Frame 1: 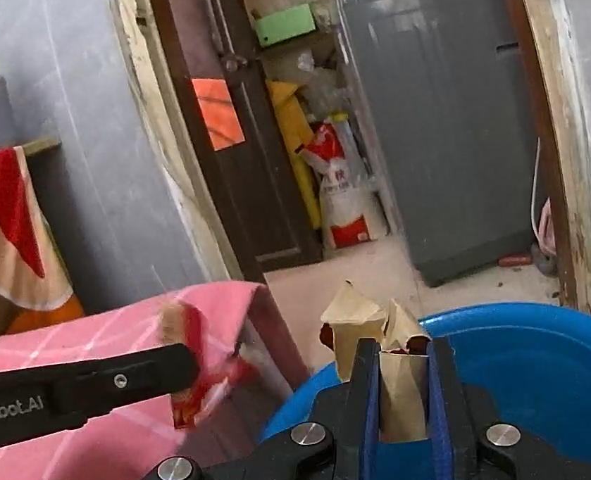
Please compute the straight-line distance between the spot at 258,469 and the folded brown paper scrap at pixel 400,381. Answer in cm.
5.1 centimetres

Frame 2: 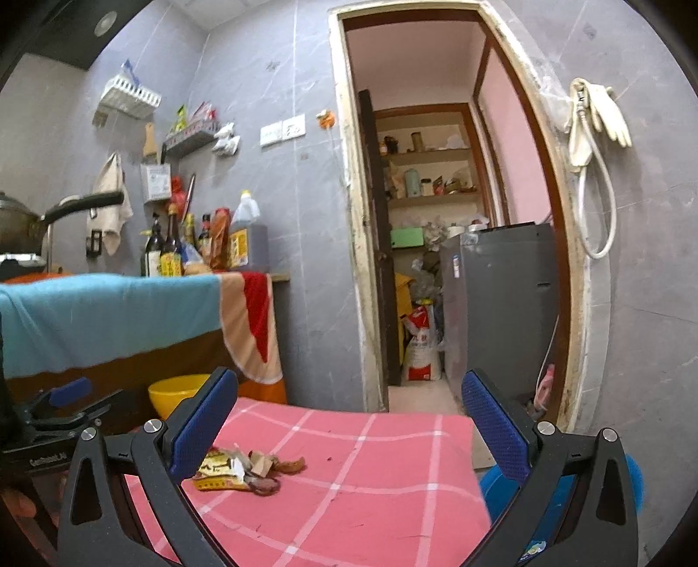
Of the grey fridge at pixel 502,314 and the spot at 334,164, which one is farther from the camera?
the grey fridge at pixel 502,314

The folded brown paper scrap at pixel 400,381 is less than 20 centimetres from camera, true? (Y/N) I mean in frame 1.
Y

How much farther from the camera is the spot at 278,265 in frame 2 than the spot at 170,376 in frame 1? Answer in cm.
66.8 centimetres

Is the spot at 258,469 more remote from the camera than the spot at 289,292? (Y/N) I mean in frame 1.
N

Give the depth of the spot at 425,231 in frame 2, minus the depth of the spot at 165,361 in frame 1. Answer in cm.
169.2 centimetres

